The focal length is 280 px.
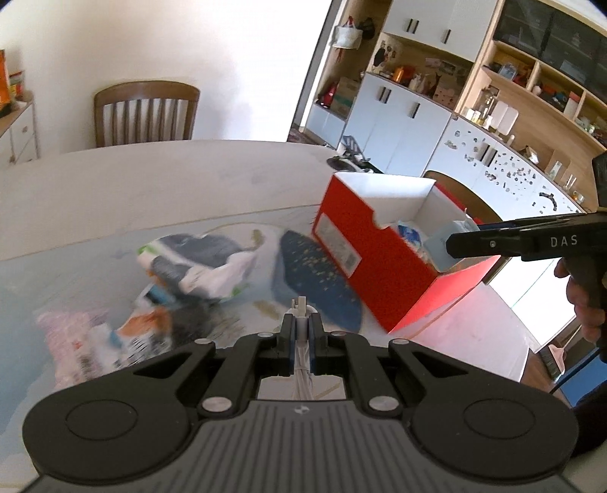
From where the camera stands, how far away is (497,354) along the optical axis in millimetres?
367

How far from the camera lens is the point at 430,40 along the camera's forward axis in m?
1.658

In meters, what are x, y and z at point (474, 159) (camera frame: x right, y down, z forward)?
(1.272, -0.681, 1.714)

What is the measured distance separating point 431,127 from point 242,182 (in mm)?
2026

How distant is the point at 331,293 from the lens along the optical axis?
37.3cm

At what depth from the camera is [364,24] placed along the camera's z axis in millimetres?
2369

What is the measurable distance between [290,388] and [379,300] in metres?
0.162

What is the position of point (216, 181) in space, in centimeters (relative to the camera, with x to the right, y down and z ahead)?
(-15.5, -13.0, 49.3)

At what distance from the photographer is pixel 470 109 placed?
1723 mm

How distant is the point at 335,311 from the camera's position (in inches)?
13.80

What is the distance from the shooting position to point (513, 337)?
0.409m

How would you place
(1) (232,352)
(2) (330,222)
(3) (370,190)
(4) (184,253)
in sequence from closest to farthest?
(1) (232,352)
(4) (184,253)
(2) (330,222)
(3) (370,190)

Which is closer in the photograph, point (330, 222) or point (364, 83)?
point (330, 222)

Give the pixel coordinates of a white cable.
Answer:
(301, 322)

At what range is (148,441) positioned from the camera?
41mm

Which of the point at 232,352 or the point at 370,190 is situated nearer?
the point at 232,352

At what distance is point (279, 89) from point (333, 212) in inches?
45.75

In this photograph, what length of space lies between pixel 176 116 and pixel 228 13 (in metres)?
0.518
